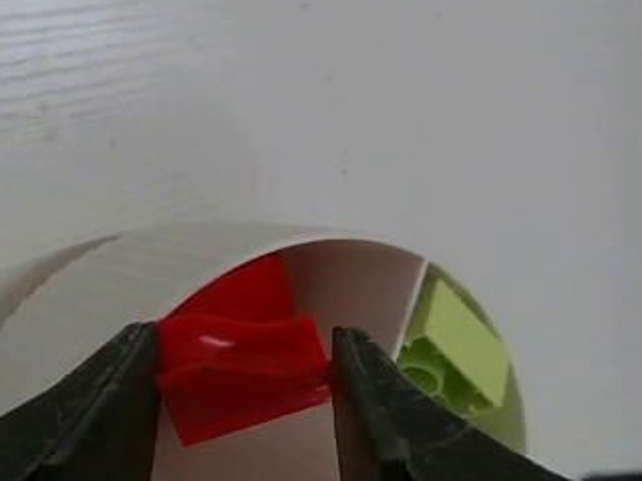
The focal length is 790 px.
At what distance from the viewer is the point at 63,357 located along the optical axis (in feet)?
0.567

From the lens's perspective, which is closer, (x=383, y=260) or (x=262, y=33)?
(x=383, y=260)

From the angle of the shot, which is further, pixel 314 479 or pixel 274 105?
pixel 274 105

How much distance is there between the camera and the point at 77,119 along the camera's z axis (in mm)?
232

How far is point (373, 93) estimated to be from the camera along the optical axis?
30.4 cm

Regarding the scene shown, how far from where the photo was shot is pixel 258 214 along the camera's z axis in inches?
10.86

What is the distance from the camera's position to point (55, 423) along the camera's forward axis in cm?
9.4

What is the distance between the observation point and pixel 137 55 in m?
0.243

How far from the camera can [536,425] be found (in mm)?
385

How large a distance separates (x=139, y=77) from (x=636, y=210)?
28.9 cm

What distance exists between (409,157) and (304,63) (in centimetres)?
6.2

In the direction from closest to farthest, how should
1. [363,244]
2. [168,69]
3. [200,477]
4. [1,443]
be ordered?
[1,443] → [200,477] → [363,244] → [168,69]

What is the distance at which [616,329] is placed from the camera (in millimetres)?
422

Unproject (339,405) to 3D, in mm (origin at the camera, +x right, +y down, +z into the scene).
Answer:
(3, 26, 126)

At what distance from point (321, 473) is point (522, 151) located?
246mm

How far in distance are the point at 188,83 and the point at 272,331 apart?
13.1cm

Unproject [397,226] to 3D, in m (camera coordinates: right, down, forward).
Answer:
(0.030, -0.005, 0.317)
